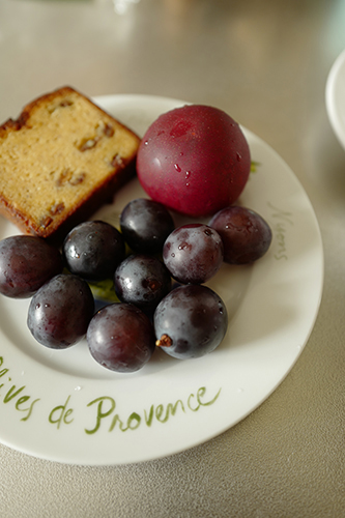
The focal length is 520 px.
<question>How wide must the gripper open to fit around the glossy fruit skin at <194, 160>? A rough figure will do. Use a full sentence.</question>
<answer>To fit around the glossy fruit skin at <194, 160>, the fingers should spread 47mm.</answer>
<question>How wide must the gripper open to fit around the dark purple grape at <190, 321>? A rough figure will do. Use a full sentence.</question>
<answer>To fit around the dark purple grape at <190, 321>, the fingers should spread 26mm.</answer>
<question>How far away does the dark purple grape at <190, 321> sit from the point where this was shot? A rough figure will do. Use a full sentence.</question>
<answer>The depth of the dark purple grape at <190, 321> is 185mm.</answer>
